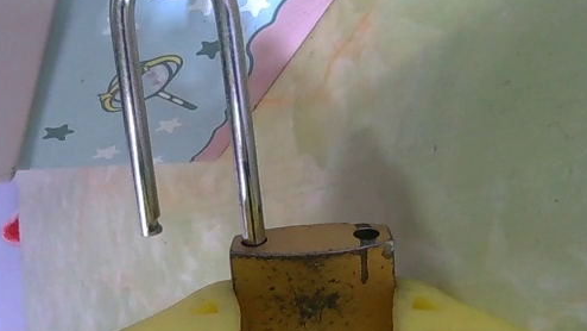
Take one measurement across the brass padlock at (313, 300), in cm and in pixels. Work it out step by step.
Actual span: about 2.7 cm
Opposite edges: (239, 306), (392, 295)
Span in pixels = sqrt((392 - 239)^2 + (306 - 295)^2) = 153 px
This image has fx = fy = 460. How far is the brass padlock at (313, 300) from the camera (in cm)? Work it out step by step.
Depth = focal length * actual span / span in pixels = 460 * 2.7 / 153 = 8.1 cm
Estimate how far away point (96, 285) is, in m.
0.26
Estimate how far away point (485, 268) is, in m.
0.08
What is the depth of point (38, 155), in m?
0.11
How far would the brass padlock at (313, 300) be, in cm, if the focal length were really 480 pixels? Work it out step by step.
Depth = focal length * actual span / span in pixels = 480 * 2.7 / 153 = 8.5 cm
